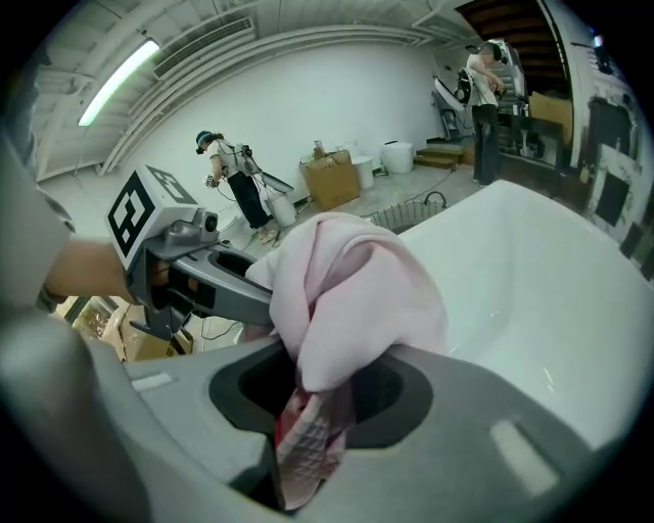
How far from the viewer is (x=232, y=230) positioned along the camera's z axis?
6.684 ft

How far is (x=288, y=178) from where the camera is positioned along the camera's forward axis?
2382 mm

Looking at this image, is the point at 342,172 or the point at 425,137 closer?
the point at 342,172

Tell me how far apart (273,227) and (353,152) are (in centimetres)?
176.7

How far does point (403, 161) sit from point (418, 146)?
1018mm

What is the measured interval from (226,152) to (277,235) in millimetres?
1193

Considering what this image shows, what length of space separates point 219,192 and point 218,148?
3.940 feet

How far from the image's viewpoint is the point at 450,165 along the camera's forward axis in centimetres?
190.4

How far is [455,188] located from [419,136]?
77.35 inches

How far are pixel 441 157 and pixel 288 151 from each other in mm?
2670

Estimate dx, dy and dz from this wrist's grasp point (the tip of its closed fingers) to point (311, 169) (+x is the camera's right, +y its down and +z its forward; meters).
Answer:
(-0.153, -1.132, 1.637)

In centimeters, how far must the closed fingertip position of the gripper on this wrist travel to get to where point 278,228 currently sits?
226.1

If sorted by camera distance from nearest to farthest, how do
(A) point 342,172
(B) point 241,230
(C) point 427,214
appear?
(C) point 427,214
(A) point 342,172
(B) point 241,230

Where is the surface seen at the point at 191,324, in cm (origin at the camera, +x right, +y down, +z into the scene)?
(-141.8, 72.2, 127.5)

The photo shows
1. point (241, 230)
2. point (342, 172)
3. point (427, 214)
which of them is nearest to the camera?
point (427, 214)

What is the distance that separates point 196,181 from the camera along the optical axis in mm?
1961

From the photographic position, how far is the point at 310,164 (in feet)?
5.71

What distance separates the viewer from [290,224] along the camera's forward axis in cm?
222.0

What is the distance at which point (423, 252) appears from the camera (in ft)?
1.00

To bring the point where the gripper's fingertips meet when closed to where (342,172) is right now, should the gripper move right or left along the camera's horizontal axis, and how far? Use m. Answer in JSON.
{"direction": "right", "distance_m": 0.246}

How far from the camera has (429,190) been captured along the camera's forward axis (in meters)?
1.60

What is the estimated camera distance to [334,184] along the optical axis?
6.264ft

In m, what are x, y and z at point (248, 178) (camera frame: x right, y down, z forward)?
(-0.847, -0.886, 1.530)

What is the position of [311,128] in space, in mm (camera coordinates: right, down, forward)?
(-205, -2030, 2017)

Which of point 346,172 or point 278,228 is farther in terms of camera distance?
point 278,228

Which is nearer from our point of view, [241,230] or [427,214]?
[427,214]
